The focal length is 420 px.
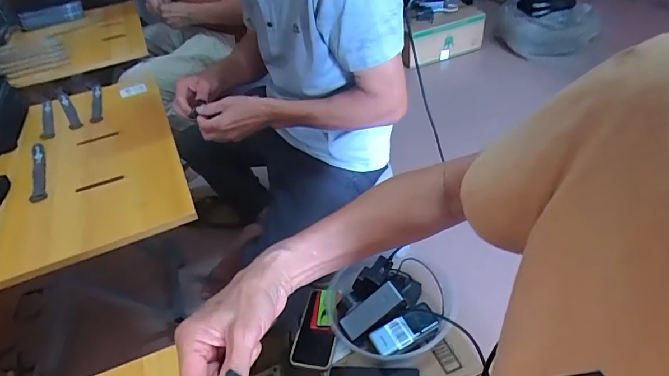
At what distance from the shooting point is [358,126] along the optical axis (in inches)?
31.80

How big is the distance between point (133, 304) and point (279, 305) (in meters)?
0.748

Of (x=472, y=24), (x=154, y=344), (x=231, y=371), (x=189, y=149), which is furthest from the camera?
(x=472, y=24)

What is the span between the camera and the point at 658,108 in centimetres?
19.3

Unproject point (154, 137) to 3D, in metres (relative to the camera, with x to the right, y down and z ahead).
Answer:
(-0.370, -0.103, 0.868)

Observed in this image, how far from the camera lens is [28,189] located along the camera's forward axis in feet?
2.464

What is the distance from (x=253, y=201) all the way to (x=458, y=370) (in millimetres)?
735

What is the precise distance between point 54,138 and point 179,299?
17.87 inches

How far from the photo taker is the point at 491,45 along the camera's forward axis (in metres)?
2.281

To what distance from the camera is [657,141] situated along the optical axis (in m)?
0.189

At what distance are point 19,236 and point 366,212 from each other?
0.589 m

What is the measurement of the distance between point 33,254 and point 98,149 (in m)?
0.275

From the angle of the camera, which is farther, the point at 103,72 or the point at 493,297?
the point at 103,72

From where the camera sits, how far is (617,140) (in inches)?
8.10

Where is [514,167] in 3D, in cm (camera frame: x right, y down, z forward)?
(11.9, -1.4, 28.1)

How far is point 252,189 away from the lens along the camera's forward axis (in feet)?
4.054

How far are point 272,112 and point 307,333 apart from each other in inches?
16.71

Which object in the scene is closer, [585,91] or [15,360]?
[585,91]

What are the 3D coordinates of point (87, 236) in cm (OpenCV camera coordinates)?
(-37.8, 7.4, 64.6)

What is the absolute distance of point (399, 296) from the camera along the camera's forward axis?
2.620 ft

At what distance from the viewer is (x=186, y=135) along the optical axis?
1188mm

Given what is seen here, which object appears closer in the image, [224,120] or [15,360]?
[224,120]

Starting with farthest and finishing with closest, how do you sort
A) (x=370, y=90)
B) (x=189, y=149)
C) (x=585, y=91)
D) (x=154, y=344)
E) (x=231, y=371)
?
(x=189, y=149)
(x=154, y=344)
(x=370, y=90)
(x=231, y=371)
(x=585, y=91)
